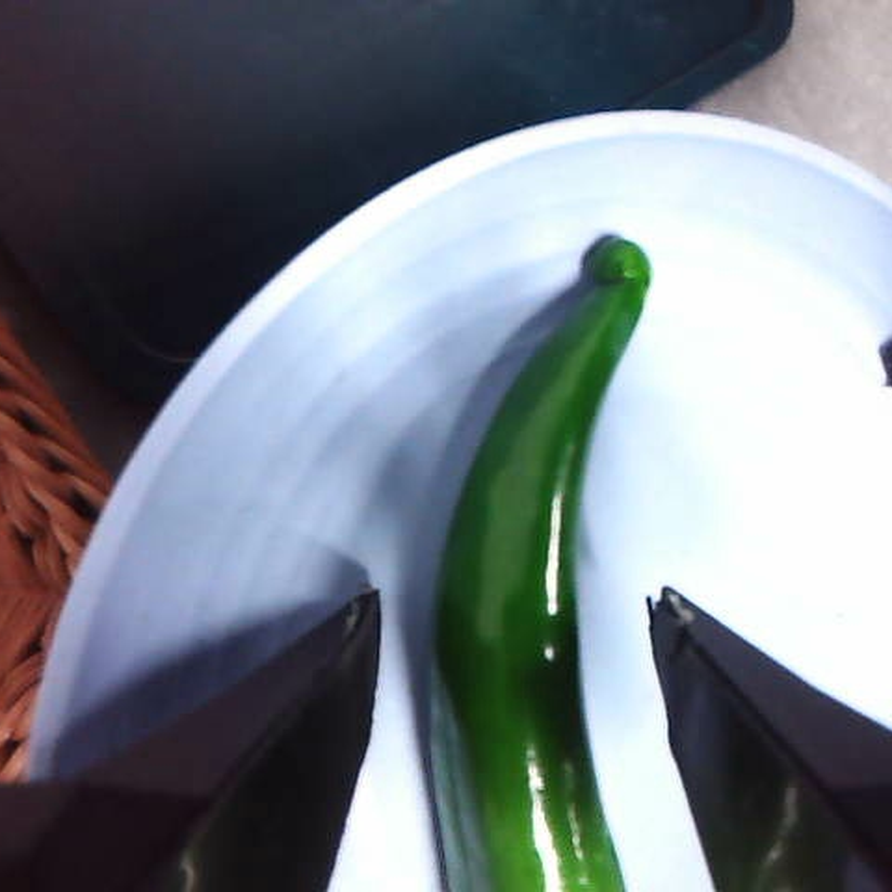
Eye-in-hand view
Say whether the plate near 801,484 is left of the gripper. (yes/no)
No
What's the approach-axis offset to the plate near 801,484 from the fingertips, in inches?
2.5 in ahead.
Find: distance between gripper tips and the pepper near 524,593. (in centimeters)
Roughly 0.8 cm.
